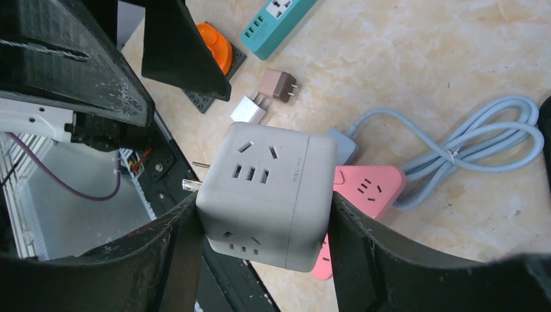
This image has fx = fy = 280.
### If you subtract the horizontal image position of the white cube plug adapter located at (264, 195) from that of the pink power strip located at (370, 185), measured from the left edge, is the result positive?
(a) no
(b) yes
(b) yes

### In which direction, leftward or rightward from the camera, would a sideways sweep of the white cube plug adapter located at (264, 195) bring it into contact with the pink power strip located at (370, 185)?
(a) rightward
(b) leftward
(a) rightward

